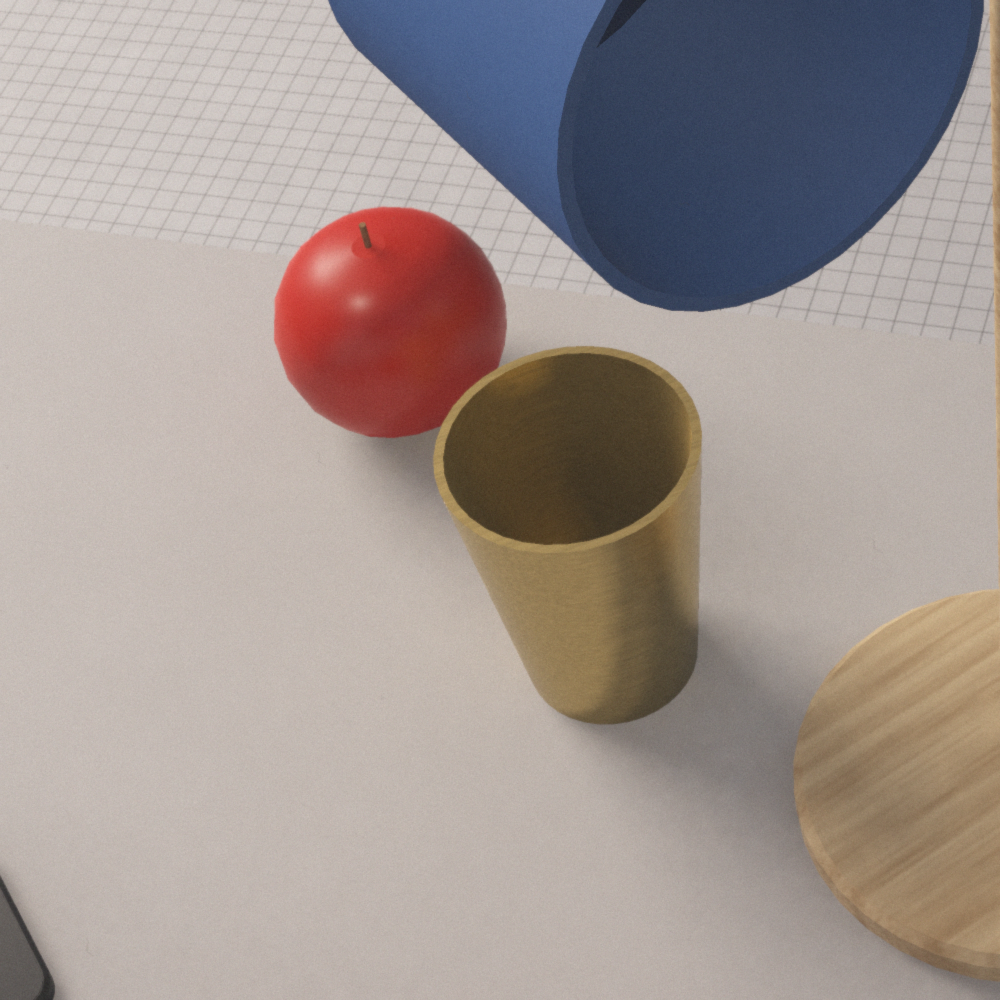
i need the depth for the cup @ <576, 483>
Use centimetres.
79.5 cm
the depth at point <715, 969>? Use centimetres.
73.5 cm
In three-dimensional space, how far apart are the cup @ <576, 483> and point <593, 672>? Use centimetres.
6.5 cm
